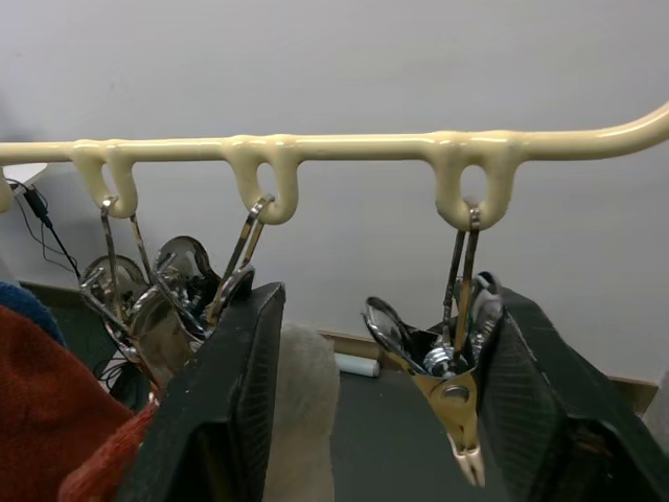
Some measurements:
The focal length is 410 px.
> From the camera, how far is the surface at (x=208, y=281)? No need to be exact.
Roughly 11cm.
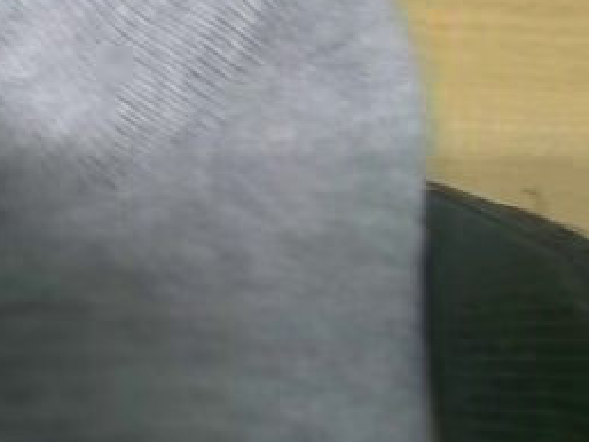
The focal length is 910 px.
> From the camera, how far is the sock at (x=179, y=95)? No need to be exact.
Roughly 10cm.
